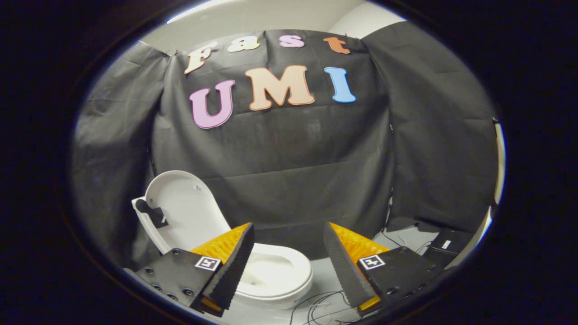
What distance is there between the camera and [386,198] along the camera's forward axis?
2.875 feet

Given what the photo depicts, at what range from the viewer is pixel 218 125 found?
0.705 m

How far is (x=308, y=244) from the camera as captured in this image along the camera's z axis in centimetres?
80.4

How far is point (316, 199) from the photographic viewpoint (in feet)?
2.650

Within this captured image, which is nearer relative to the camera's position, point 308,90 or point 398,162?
point 308,90

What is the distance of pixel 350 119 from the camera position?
773 mm

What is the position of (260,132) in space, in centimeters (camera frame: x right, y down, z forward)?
(-16.6, -21.1, 73.2)

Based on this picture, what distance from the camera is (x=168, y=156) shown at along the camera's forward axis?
66.9cm

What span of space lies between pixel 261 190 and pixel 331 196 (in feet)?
1.298

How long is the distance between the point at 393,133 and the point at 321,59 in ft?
2.536

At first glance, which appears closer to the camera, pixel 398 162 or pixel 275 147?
pixel 275 147

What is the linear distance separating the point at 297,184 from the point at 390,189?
27.01 inches

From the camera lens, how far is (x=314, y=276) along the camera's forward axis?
1.977 feet

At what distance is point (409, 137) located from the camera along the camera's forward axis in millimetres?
782

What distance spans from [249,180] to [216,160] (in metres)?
0.225

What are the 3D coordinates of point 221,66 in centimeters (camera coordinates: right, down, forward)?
(-44.5, -73.4, 62.6)

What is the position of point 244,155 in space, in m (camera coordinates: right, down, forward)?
(-0.253, -0.076, 0.743)

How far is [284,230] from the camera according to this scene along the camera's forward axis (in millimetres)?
790

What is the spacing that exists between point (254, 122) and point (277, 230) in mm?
700

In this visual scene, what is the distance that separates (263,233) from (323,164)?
574 mm

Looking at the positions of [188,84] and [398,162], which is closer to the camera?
[188,84]
